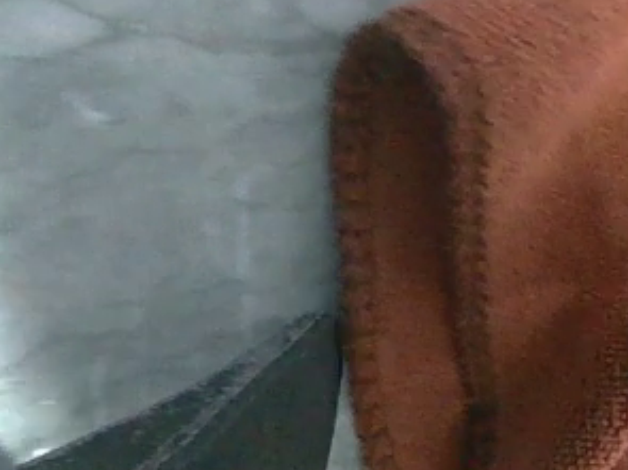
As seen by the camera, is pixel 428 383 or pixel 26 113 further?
pixel 428 383

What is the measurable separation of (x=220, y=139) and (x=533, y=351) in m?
0.064

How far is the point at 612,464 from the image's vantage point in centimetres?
16.5

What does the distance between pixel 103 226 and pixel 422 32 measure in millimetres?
53

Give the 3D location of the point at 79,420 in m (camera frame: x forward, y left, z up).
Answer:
(0.151, 0.034, -0.028)

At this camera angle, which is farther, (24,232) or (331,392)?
(331,392)

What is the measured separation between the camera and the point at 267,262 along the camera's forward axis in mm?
149

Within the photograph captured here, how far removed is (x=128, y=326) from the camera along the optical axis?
0.147 m

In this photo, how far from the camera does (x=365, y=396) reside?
0.157 m

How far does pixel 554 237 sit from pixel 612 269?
0.013m

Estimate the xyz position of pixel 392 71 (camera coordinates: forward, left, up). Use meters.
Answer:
(0.135, -0.012, 0.024)

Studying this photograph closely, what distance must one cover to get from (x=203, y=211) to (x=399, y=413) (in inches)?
1.90

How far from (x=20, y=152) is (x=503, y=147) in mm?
66

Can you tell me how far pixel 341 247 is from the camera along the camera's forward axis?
0.485ft

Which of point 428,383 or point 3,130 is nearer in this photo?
point 3,130

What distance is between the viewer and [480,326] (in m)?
0.152

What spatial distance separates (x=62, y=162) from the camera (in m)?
0.135

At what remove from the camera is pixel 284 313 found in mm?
153

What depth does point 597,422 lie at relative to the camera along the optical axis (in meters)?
0.155

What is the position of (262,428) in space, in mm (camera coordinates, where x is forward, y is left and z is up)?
(123, 6, -25)

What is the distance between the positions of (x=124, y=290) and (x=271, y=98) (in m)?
0.036
